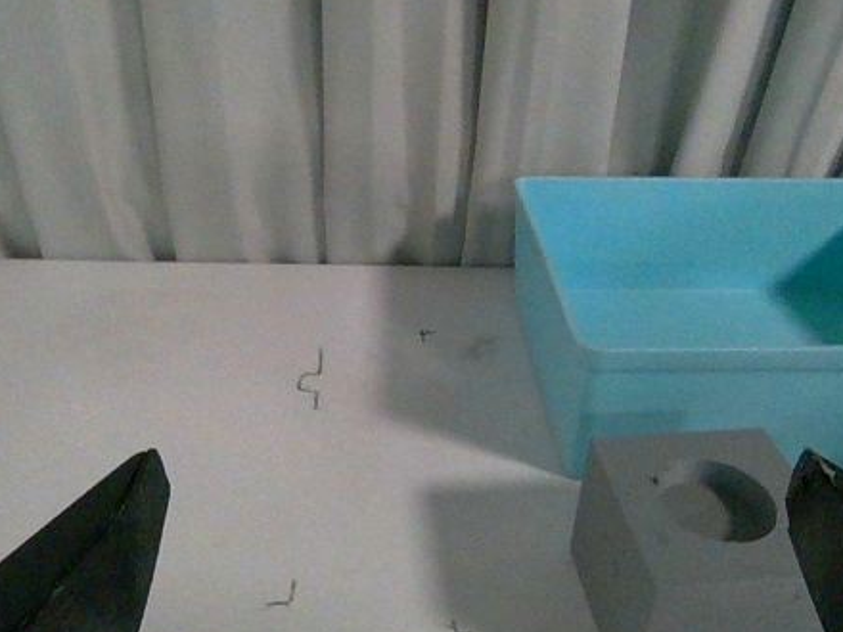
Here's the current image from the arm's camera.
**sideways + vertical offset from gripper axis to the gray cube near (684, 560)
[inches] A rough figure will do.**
right by 4 in and down by 7 in

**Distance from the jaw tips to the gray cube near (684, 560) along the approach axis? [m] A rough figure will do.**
about 0.14 m

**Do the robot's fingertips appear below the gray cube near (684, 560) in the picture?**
no

